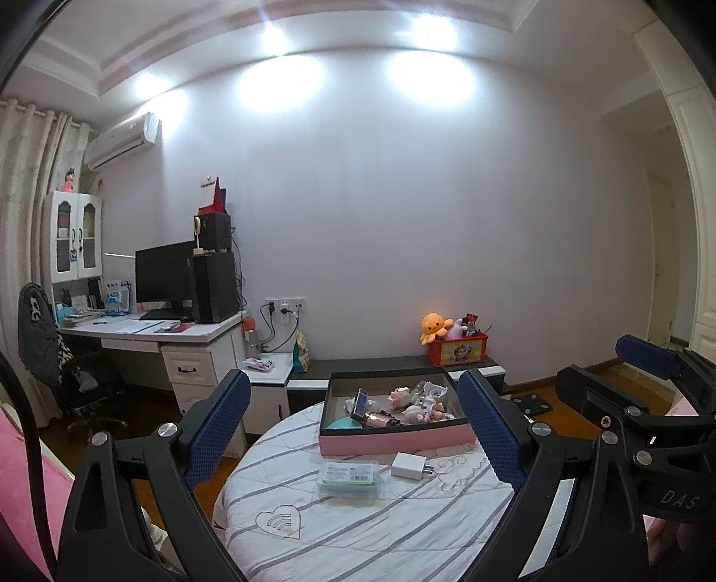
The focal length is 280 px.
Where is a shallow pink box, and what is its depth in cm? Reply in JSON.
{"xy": [446, 433], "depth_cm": 40.5}
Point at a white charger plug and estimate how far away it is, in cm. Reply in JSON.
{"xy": [406, 465], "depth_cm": 35.4}
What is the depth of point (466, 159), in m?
1.467
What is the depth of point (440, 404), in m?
0.472
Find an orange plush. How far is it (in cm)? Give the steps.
Pixel: (433, 326)
Endpoints: (430, 342), (440, 315)
Span in the image = √((440 − 430)² + (342 − 315)²) = 29 px
Physical span ≈ 15.6 cm
Depth = focal length × physical span ÷ span in the image = 280 × 15.6 ÷ 29 = 150.6 cm
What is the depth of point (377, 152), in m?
1.472
